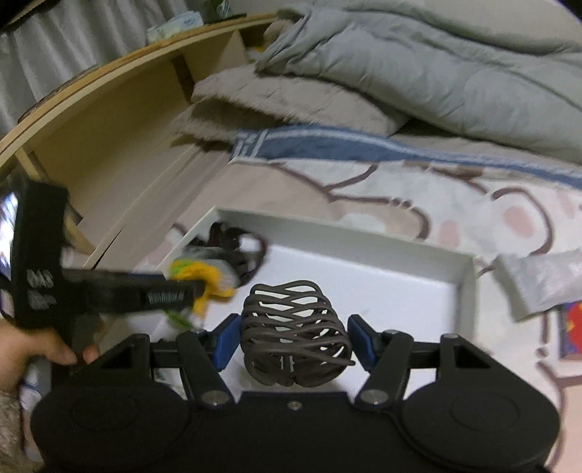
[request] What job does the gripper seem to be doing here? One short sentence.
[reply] It seems to be moving a dark ribbed object into or out of a white box.
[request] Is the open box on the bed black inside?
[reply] No, it's white inside.
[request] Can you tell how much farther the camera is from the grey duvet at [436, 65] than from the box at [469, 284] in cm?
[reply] 17.0
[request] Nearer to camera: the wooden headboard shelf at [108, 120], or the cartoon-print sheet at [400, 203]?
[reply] cartoon-print sheet
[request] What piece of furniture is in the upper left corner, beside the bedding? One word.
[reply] Shelf
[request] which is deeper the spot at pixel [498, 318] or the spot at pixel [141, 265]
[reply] spot at pixel [141, 265]
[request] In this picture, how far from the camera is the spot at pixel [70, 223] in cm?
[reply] 35.1
